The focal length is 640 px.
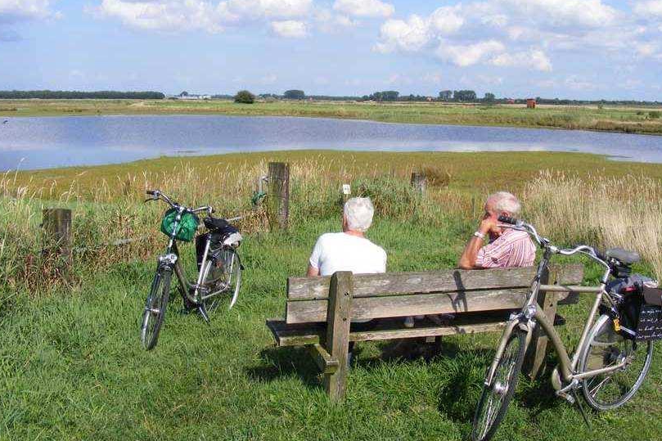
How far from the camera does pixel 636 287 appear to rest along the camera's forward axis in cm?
400

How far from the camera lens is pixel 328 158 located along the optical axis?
28.4 meters

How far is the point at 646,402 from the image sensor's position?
448cm

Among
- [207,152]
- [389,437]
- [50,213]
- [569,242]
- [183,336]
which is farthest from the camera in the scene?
[207,152]

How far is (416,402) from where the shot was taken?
4208 mm

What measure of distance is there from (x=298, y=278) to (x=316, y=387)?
882mm

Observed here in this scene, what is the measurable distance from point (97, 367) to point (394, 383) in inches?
85.4

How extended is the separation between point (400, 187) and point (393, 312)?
7.77m

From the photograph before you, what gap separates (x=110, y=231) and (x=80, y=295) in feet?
5.45

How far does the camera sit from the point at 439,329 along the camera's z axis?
13.9ft

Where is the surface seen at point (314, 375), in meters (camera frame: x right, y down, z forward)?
(-0.11, 1.09, 4.51)

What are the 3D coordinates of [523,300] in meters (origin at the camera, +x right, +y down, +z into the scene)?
(1.28, 0.54, 4.26)

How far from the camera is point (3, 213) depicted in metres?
6.46

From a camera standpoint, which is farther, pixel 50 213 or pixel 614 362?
pixel 50 213

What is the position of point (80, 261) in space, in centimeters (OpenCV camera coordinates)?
(-269, 44, 695)

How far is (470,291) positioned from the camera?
414 cm

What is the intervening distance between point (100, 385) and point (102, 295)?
1.93m

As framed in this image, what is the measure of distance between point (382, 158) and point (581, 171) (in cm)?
873

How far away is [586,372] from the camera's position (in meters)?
4.05

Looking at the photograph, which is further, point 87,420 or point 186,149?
point 186,149

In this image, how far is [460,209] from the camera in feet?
40.5

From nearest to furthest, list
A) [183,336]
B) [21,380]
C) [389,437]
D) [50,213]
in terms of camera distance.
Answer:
[389,437] < [21,380] < [183,336] < [50,213]

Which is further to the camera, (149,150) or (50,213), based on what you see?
(149,150)
